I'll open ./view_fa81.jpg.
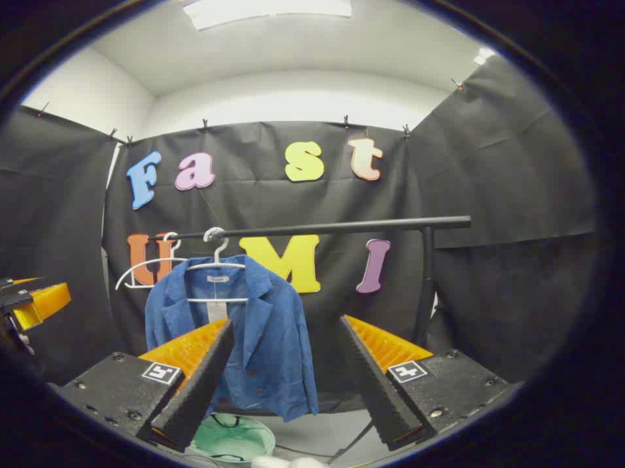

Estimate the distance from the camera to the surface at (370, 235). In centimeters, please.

95.7 centimetres, roughly.

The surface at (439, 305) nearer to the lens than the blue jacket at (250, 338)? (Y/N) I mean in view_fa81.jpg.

N.

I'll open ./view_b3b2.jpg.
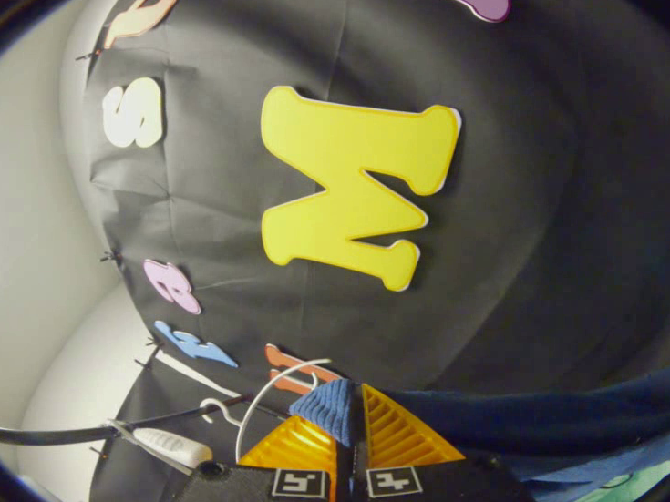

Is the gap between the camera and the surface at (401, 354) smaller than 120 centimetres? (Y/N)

Y.

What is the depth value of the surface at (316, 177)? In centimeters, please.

The depth is 43.1 centimetres.

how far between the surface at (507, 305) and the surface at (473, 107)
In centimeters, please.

37.7 centimetres or so.

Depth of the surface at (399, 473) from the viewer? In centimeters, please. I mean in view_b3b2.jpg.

Its depth is about 6.0 centimetres.

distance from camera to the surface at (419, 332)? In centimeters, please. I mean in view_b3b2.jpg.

Close to 54.2 centimetres.

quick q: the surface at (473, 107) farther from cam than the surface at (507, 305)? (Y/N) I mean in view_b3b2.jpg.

N.

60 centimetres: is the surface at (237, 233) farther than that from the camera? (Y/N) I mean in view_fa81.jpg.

N.

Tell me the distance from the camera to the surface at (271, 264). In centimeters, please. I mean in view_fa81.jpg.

Estimated at 86.4 centimetres.

